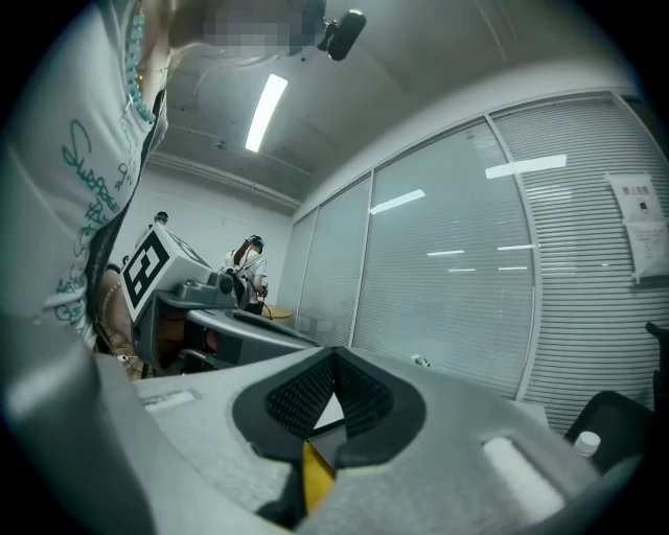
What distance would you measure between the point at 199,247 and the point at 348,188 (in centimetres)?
293.2

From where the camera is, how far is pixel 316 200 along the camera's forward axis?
2.58 m

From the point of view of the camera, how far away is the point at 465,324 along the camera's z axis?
0.64 meters

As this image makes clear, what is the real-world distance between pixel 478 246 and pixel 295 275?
2.39 metres

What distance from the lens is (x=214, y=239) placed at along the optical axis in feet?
8.68

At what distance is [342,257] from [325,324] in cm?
71.9

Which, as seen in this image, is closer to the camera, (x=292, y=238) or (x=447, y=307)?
(x=447, y=307)

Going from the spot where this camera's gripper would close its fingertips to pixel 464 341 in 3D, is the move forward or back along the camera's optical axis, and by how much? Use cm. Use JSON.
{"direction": "forward", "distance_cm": 50.8}

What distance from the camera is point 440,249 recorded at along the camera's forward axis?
2.748ft

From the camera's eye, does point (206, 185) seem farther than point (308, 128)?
Yes

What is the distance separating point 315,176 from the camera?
3003 millimetres

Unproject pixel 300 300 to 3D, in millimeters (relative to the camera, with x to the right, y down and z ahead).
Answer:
(-499, 459, 2192)

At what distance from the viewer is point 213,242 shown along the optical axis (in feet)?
8.64

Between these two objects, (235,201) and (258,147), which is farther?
(235,201)

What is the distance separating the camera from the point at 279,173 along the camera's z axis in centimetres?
318.5

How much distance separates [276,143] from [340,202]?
2.11 metres

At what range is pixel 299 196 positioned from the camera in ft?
11.19

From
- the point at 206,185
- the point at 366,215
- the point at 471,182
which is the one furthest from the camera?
the point at 206,185

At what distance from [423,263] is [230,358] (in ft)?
3.40

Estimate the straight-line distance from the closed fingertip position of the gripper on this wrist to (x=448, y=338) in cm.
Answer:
89.0

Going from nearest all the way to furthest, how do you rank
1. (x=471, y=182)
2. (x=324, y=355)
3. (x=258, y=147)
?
(x=324, y=355), (x=471, y=182), (x=258, y=147)

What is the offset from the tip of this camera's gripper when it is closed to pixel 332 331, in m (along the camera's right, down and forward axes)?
(-0.019, 0.565, 1.365)

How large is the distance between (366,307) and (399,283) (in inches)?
13.27

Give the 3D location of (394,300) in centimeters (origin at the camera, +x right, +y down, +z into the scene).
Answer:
(40.1, 21.9, 102.5)

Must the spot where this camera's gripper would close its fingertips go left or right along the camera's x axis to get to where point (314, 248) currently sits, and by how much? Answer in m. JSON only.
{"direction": "left", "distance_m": 0.300}

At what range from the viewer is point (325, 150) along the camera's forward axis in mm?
2638

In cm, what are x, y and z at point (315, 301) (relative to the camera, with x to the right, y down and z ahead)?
(-24.5, 39.9, 185.7)
